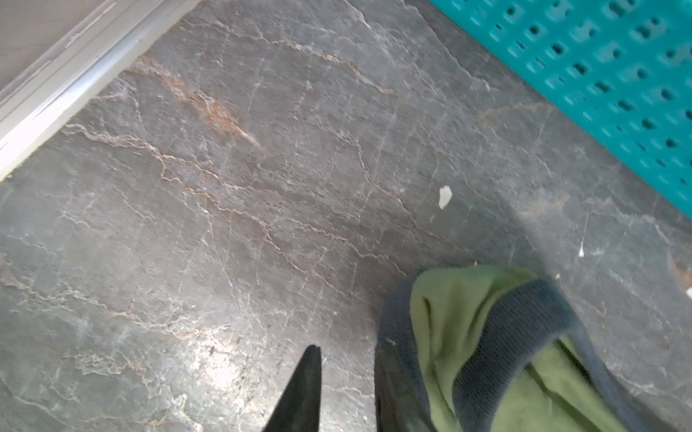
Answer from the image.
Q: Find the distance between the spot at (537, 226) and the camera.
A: 133 millimetres
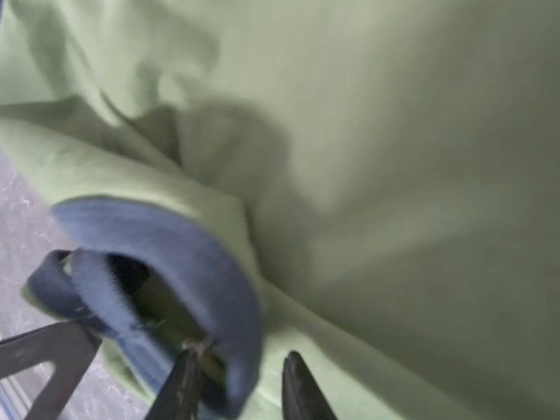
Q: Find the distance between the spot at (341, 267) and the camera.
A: 116 millimetres
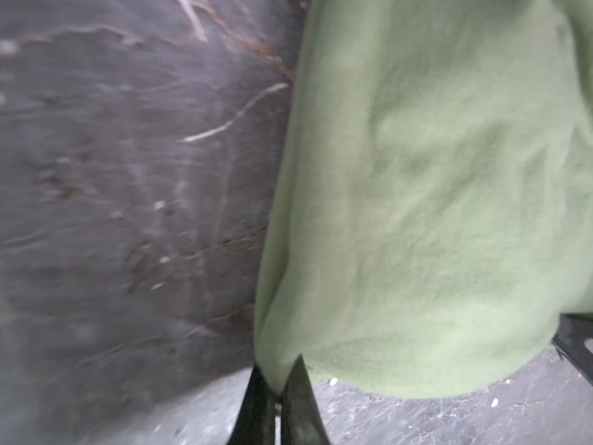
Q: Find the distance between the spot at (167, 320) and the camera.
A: 80 millimetres
